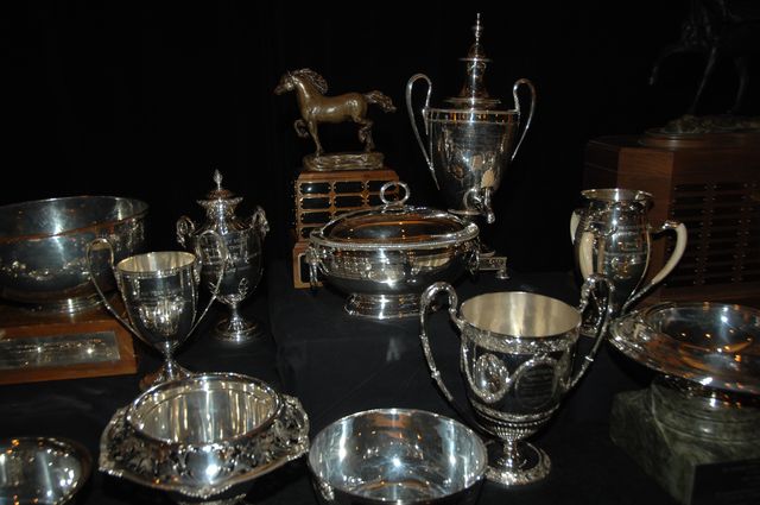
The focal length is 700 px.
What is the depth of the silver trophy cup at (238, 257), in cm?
159.0
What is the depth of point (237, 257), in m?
1.52
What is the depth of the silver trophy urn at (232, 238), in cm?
159.0
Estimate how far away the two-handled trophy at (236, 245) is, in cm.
159.0
